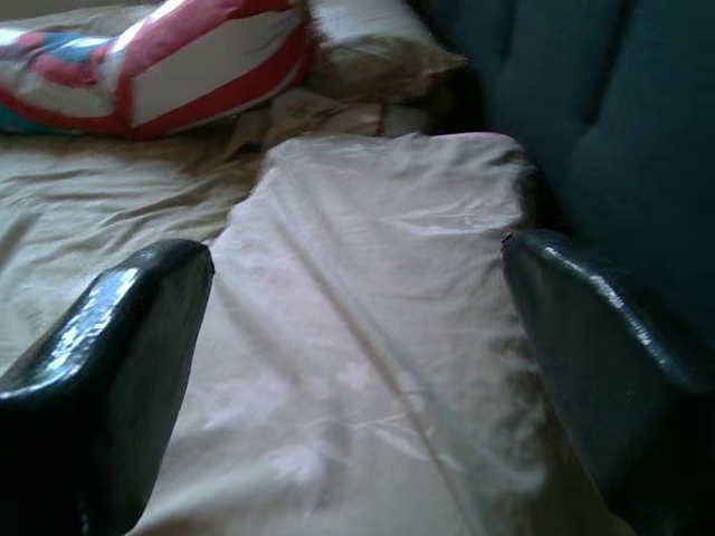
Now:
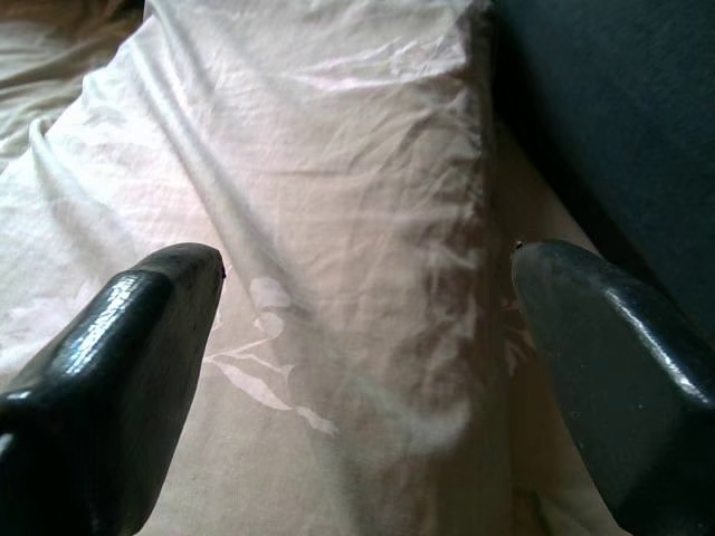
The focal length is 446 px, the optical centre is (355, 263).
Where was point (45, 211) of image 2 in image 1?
[223, 314]
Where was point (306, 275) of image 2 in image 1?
[426, 371]
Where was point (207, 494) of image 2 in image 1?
[380, 511]
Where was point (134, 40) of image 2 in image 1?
[267, 187]
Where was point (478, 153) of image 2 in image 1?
hidden
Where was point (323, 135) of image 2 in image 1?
[421, 269]
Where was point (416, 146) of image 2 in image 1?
[491, 281]
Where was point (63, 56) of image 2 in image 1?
[193, 188]
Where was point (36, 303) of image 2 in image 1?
[230, 381]
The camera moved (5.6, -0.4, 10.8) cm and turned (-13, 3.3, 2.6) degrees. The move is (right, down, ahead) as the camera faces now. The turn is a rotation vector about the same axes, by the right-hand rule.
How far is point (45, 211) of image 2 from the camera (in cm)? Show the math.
In image 1: (223, 314)
Lens distortion: small
Without the rotation = (223, 314) rotated by (13, -3.3, -2.6) degrees = (195, 219)
Disparity in x = 195 - 45 = 150 px
Pixels from centre = 195 - 355 = -160 px
Depth = (focal length × move right - pixels from centre × move ahead) / disparity = (446 × 5.6 - (-160) × 10.8) / 150 = (2497.6 - (-1728)) / 150 = 4225.6 / 150 = 28.2 cm
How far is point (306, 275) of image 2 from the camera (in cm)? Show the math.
In image 1: (426, 371)
Lens distortion: small
Without the rotation = (426, 371) rotated by (13, -3.3, -2.6) degrees = (401, 265)
Disparity in x = 401 - 306 = 95 px
Pixels from centre = 401 - 355 = 46 px
Depth = (focal length × move right - pixels from centre × move ahead) / disparity = (446 × 5.6 - 46 × 10.8) / 95 = (2497.6 - 496.8) / 95 = 2000.8 / 95 = 21.1 cm
